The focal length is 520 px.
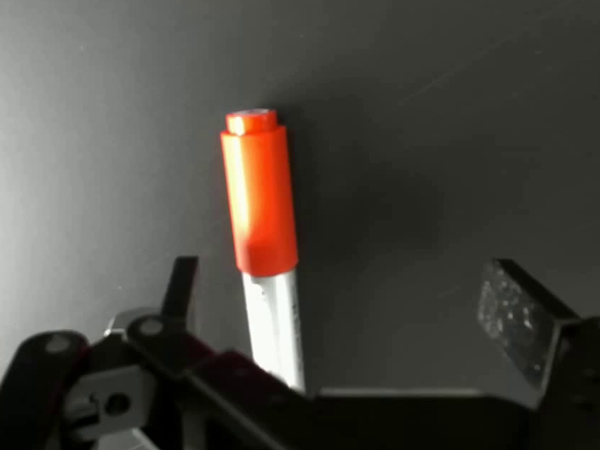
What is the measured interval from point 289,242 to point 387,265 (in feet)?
0.131

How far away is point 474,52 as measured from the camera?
157 mm

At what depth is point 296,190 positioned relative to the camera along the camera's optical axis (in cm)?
16.8

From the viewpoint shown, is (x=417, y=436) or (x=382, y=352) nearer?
(x=417, y=436)

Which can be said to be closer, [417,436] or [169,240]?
[417,436]

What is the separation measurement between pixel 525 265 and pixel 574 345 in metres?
0.073

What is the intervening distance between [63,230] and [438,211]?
0.403ft

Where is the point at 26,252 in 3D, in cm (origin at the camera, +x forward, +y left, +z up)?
(17.0, 9.3, -1.0)

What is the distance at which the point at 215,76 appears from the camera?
0.508 ft

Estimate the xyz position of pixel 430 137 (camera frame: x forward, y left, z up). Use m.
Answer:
(0.165, -0.039, 0.027)

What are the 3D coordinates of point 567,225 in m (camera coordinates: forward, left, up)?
(0.176, -0.084, 0.000)

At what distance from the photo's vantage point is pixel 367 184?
0.552 ft

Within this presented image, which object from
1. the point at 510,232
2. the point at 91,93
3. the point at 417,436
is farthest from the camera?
the point at 510,232

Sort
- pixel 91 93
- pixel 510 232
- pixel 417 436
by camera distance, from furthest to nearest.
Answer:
pixel 510 232
pixel 91 93
pixel 417 436

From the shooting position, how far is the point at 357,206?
0.560 ft

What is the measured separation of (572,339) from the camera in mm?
123

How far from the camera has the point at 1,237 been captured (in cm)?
16.8

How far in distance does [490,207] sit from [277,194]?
2.78 inches

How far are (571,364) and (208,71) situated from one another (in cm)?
11.7

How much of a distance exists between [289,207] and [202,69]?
49 millimetres

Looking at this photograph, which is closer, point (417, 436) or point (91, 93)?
point (417, 436)

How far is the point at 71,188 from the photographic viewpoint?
16.4 centimetres

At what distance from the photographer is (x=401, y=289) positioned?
0.181 meters
